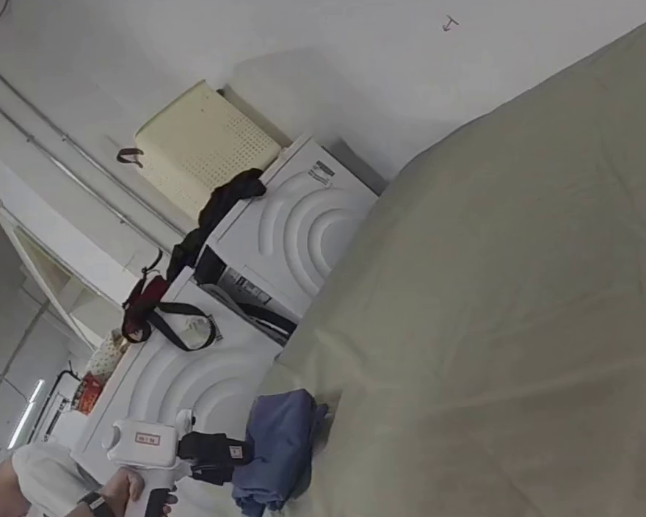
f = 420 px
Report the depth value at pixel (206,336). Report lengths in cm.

approx. 107.0 cm

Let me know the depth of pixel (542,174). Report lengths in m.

approx. 0.487 m

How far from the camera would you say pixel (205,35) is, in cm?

approx. 153.2 cm

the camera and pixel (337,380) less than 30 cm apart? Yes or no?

no

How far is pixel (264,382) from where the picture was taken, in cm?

approx. 97.5 cm

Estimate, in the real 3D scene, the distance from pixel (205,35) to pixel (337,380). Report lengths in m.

approx. 1.510 m

